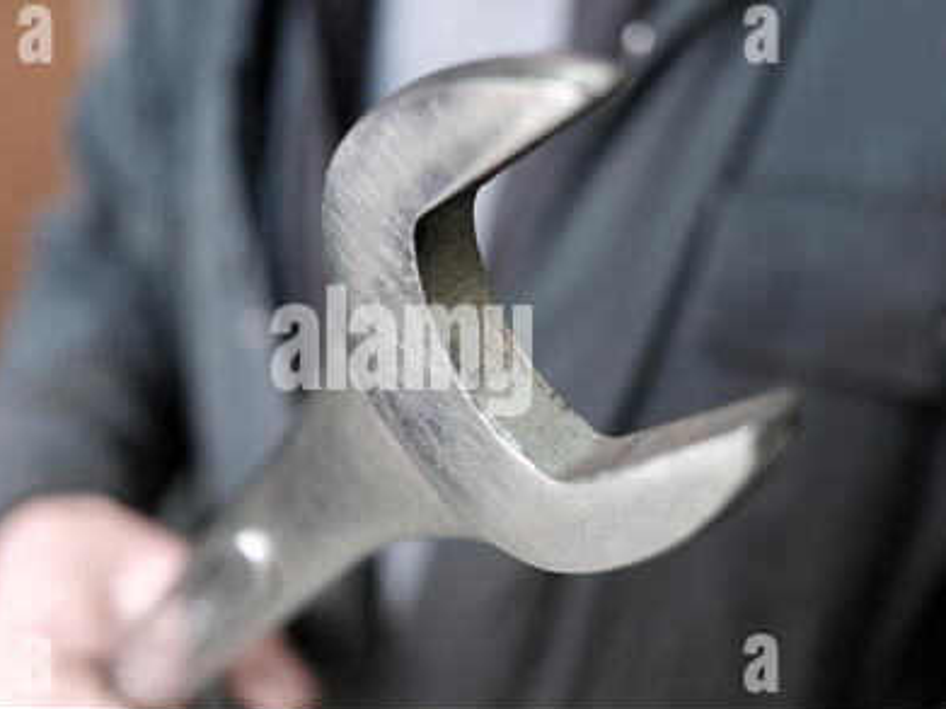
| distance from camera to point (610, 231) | 63.1 cm |
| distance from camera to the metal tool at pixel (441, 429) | 42.4 cm |
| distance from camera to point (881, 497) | 62.6 cm |
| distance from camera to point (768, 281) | 61.9 cm |
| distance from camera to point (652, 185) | 62.9 cm |
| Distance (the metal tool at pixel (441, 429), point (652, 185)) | 23.3 cm |
